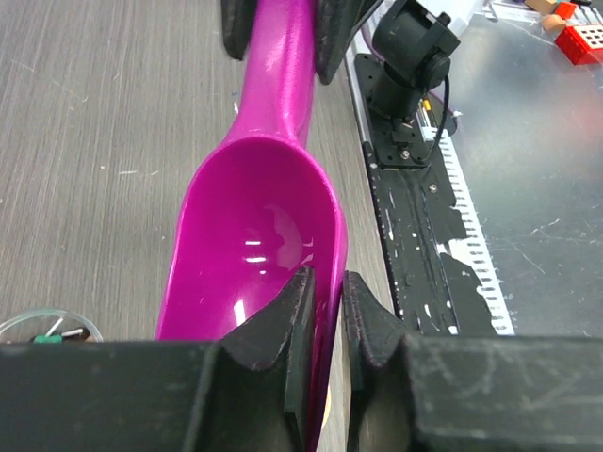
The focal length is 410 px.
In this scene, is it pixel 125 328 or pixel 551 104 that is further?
pixel 551 104

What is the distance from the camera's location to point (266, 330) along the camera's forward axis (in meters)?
0.088

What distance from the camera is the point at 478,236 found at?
1.557 feet

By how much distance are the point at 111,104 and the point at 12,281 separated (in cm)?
21.8

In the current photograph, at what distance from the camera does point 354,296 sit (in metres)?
0.111

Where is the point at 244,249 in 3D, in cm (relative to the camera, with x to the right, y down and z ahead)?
(-2.2, 0.9, 16.1)

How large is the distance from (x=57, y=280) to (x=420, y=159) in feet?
1.347

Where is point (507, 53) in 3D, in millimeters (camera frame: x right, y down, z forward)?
(354, -297, 673)

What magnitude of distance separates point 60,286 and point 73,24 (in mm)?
347

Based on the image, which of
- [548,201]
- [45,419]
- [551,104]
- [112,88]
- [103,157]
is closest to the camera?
[45,419]

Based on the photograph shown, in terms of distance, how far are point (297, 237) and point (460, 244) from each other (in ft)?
1.181

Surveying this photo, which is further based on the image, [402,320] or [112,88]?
[112,88]

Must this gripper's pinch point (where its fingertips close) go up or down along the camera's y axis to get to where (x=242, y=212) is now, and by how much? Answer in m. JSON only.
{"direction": "up", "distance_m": 0.024}

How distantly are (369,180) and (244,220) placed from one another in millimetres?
356

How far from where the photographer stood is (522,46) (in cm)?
69.2

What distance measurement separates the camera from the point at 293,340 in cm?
8.4

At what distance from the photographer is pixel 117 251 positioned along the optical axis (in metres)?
0.394

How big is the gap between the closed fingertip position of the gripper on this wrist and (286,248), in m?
0.021

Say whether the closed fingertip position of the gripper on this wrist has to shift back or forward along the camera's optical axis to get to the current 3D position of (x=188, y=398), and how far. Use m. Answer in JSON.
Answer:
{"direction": "back", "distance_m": 0.115}

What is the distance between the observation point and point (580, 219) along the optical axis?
0.519 metres

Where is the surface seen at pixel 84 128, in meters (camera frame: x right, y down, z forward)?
(-0.233, -0.105, 0.454)

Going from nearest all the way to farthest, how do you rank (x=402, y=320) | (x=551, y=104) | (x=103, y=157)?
1. (x=402, y=320)
2. (x=103, y=157)
3. (x=551, y=104)

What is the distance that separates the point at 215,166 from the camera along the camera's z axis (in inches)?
5.68

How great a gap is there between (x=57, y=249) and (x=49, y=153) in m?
0.110

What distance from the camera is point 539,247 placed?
48.4cm

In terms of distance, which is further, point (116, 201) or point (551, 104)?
point (551, 104)

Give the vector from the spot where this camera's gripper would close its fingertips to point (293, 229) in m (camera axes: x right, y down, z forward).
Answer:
(-0.012, -0.018, 0.009)
